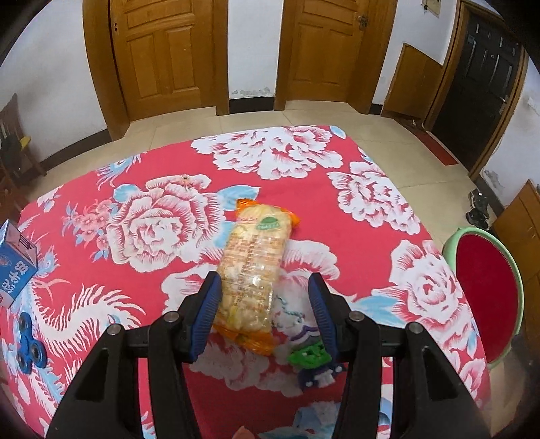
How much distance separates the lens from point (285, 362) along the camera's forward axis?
110mm

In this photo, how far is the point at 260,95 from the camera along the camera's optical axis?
4.482 ft

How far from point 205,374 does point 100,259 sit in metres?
0.133

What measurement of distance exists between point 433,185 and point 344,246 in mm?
1528

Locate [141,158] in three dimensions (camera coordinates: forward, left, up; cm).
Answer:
(22.0, 16.1, 8.3)

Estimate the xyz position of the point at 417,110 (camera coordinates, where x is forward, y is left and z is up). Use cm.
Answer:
(165.7, -172.6, 129.3)

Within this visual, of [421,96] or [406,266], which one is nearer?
[406,266]

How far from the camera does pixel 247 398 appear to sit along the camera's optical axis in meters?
0.094

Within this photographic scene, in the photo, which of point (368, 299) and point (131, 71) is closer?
point (368, 299)

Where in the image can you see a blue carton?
(15, 262)

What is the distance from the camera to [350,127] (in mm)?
1444

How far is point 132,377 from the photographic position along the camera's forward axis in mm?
50

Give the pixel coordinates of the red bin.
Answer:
[483,287]

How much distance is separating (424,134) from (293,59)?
5.388 feet

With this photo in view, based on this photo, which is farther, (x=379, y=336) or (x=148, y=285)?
(x=148, y=285)

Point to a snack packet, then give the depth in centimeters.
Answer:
[251,266], 12.6 centimeters

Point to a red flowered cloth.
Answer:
(338, 215)

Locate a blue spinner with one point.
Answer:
[29, 348]

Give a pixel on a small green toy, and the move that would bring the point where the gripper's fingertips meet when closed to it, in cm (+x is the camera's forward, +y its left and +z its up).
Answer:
(308, 356), offset (-3.2, -2.4, -4.1)

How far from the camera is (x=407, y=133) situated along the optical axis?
1.587m

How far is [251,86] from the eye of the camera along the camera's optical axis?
1.283 metres

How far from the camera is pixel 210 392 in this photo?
94 mm

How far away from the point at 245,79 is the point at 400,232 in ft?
4.938
